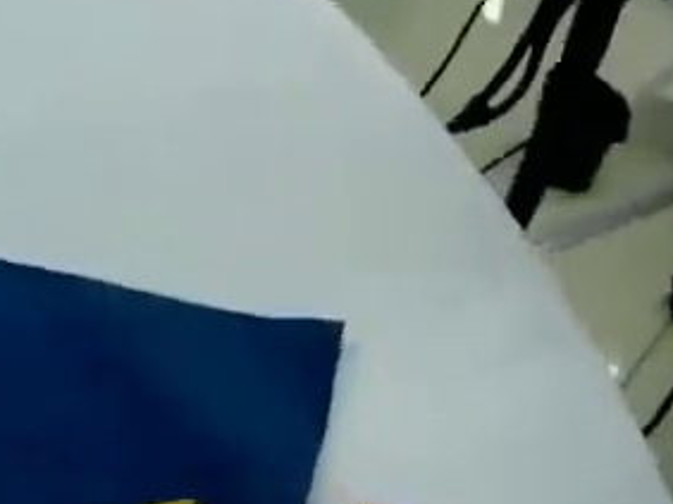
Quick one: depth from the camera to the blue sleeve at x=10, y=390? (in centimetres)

13.8 cm

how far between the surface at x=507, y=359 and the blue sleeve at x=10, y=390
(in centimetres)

16.9 cm

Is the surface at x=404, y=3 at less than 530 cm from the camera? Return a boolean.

true

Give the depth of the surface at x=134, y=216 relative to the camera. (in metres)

0.196 m

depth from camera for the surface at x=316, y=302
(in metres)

0.175 m

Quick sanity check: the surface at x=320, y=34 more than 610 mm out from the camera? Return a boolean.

false

